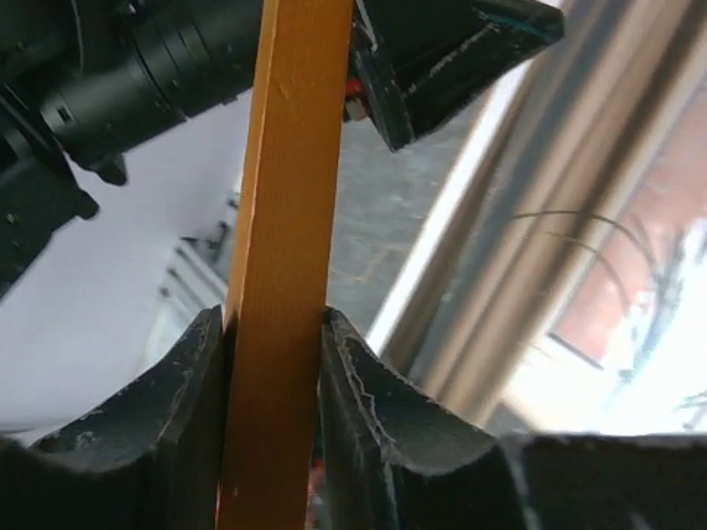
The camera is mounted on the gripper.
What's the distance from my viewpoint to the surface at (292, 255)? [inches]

approximately 5.2 inches

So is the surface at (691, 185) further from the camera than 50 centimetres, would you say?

no

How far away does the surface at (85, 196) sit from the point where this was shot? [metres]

approximately 0.257 metres

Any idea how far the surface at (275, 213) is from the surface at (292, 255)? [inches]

approximately 0.4 inches

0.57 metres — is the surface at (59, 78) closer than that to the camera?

yes

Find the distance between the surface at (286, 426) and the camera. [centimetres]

approximately 12.6 centimetres

